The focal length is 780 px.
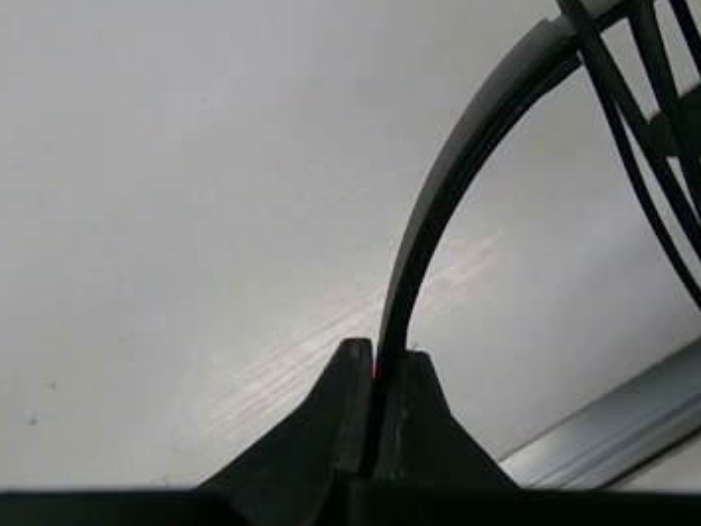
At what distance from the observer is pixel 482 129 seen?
0.12 m

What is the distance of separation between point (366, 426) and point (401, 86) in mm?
353

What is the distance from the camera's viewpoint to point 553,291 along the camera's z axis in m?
0.41

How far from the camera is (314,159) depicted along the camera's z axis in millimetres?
443

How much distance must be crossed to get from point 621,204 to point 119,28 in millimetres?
309

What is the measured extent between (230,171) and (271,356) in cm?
10.9

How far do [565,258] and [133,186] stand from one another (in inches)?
9.97

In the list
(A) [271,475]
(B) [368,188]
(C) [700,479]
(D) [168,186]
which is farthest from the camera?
(D) [168,186]

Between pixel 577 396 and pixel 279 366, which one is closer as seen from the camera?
pixel 577 396

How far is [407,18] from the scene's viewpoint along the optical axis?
0.43m

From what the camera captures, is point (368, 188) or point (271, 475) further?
point (368, 188)

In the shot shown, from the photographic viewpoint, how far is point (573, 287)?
405 millimetres

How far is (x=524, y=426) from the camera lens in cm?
40.9

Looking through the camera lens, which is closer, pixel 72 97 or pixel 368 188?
pixel 368 188

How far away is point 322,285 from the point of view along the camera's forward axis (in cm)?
43.9

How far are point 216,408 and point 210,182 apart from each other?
12.9 centimetres

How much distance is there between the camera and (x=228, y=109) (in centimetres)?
45.7

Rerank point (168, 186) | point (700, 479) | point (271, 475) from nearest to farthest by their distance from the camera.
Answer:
point (271, 475) < point (700, 479) < point (168, 186)

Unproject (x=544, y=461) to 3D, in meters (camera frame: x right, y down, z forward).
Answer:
(0.104, 0.106, 0.406)

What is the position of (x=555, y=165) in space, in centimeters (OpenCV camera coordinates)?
(11.0, -5.2, 40.9)

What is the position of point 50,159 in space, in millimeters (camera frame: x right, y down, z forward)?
(-180, -62, 484)

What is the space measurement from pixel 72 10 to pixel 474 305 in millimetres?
300

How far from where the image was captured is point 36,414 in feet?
1.57
